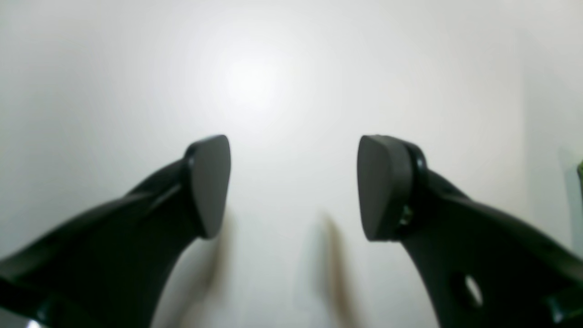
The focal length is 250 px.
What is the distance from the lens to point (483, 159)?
0.651ft

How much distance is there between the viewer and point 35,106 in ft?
0.507

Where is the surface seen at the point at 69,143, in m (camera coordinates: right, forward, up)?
(-0.143, 0.154, 0.015)

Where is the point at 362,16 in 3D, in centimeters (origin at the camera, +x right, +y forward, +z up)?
(5.5, 20.7, 12.6)

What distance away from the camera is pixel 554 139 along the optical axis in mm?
212

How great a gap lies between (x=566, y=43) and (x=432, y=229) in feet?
1.051

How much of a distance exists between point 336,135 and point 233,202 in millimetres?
87

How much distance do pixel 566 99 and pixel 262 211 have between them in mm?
296

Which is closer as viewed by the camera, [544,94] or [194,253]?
[194,253]

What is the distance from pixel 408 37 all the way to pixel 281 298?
0.228 metres

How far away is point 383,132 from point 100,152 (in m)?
0.195

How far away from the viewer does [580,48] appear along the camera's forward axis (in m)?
0.244

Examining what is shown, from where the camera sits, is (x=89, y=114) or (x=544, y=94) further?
(x=544, y=94)

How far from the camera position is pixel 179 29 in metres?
0.179

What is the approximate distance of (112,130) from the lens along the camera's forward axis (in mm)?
159

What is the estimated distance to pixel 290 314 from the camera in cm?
15.6

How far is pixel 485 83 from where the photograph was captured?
0.214 metres

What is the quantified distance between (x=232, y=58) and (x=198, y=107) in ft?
0.149

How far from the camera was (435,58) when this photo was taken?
21.1 cm

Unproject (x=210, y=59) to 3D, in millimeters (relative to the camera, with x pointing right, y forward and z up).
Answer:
(-62, 178, 77)

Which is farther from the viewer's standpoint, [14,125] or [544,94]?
[544,94]
